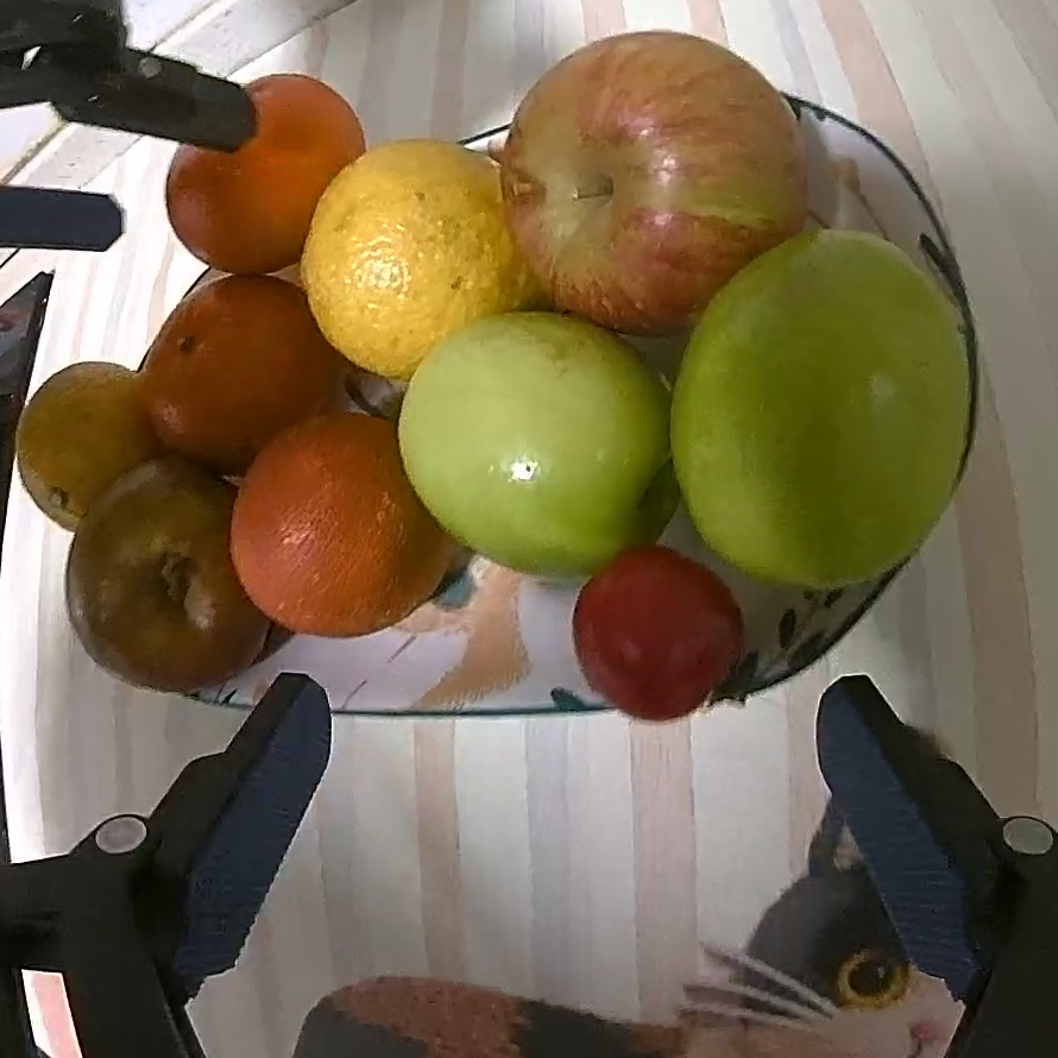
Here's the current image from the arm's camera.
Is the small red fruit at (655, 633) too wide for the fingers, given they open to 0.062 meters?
no
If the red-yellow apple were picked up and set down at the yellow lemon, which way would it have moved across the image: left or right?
left
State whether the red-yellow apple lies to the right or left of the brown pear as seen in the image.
right
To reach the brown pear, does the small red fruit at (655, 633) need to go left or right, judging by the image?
left
